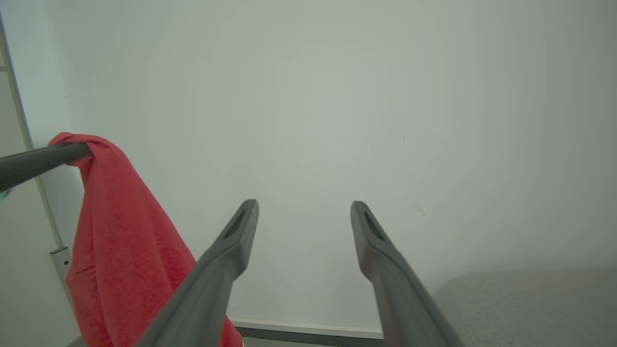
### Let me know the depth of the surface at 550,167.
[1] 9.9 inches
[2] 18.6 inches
[2]

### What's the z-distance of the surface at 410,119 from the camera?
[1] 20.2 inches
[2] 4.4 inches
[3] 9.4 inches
[1]

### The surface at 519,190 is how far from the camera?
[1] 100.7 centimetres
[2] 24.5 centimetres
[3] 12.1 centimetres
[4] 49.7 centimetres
[4]

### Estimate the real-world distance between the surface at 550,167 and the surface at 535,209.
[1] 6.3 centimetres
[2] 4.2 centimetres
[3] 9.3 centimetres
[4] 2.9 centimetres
[3]

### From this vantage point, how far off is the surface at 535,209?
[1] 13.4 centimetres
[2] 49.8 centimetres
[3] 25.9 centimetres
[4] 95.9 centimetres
[2]

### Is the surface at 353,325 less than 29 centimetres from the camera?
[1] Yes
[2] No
[2]

